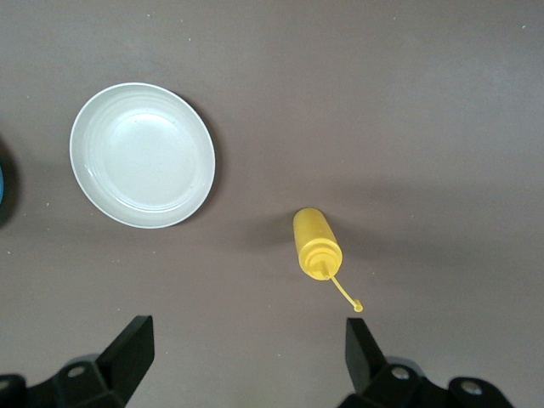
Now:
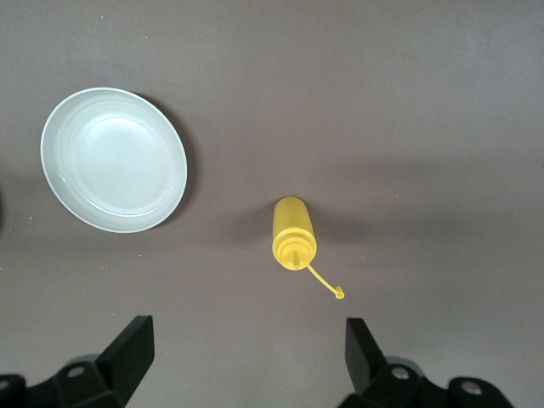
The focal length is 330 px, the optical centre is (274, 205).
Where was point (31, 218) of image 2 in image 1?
[48, 204]
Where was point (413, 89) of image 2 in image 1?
[439, 116]
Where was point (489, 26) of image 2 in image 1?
[515, 65]
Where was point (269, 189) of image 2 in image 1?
[290, 198]
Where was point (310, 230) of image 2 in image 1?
[336, 242]
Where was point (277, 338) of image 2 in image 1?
[281, 347]
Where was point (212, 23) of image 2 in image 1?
[255, 33]
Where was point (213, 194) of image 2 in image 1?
[235, 198]
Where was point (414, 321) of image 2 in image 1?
[416, 340]
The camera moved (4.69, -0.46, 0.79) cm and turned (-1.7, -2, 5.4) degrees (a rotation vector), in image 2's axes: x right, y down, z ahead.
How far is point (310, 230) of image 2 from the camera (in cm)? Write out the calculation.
Same point in image 1: (336, 242)
Lens distortion: small
Corrected for the turn = (336, 242) rotated by (1.7, 2, -5.4) degrees = (351, 226)
Disparity in x = 351 - 310 = 41 px
Pixels from centre = 351 - 274 = 77 px
Depth = (focal length × move right - pixels from centre × move ahead) / disparity = (330 × 4.69 - 77 × 0.79) / 41 = (1547.7 - 60.83) / 41 = 1486.87 / 41 = 36.3 cm
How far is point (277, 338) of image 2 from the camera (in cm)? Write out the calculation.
Same point in image 1: (281, 347)
Lens distortion: small
Corrected for the turn = (281, 347) rotated by (1.7, 2, -5.4) degrees = (305, 334)
Disparity in x = 305 - 277 = 28 px
Pixels from centre = 305 - 274 = 31 px
Depth = (focal length × move right - pixels from centre × move ahead) / disparity = (330 × 4.69 - 31 × 0.79) / 28 = (1547.7 - 24.49) / 28 = 1523.21 / 28 = 54.4 cm
